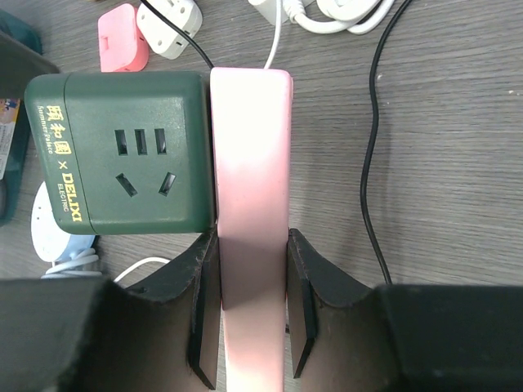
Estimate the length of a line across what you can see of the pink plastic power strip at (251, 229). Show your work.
Real span ~ 2.6 cm
Endpoints: (218, 229), (288, 229)
Span in the image = 288 - 218 = 70 px
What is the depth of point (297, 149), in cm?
23.7
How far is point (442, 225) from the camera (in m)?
0.187
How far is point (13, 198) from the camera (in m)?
0.469
